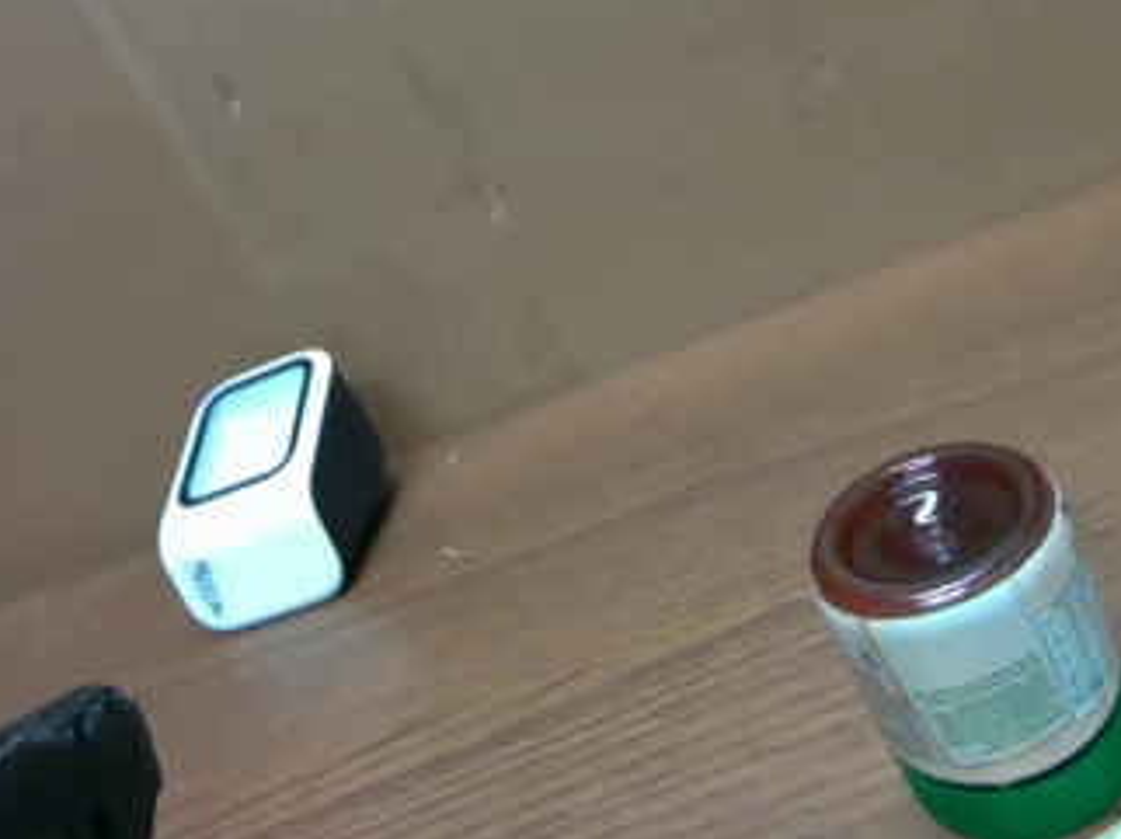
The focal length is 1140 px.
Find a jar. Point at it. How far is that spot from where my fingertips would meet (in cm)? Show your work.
Where the fingertips would meet: at (701, 748), depth: about 9.5 cm
Jar: at (959, 593), depth: about 24.9 cm
Forward = object depth - fingertip depth = 24.9 - 9.5 = 15.4 cm
Right of the fingertips: about 5.7 cm
Down from the fingertips: about 2.3 cm
Straight-line distance = sqrt(forward^2 + right^2 + down^2) = sqrt(15.4^2 + 5.7^2 + 2.3^2) = 16.6 cm
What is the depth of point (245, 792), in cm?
44.4
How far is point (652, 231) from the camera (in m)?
0.616
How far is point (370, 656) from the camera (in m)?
0.492
